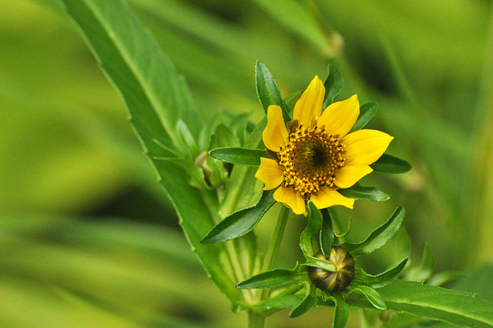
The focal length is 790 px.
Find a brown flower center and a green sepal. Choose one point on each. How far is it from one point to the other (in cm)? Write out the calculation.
Brown flower center: at (310, 159), depth ≈ 15.9 cm
Green sepal: at (240, 221), depth ≈ 15.1 cm
Difference across the image ≈ 1.8 cm
Depth difference = 15.9 - 15.1 = 0.8 cm
Distance = √(difference across the image² + depth difference²) = √(1.8² + 0.8²) = 2.0 cm
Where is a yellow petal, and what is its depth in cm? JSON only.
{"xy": [310, 102], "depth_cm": 15.3}
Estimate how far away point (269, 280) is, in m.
0.147
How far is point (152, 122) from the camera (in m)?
0.186
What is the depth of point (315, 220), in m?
0.145
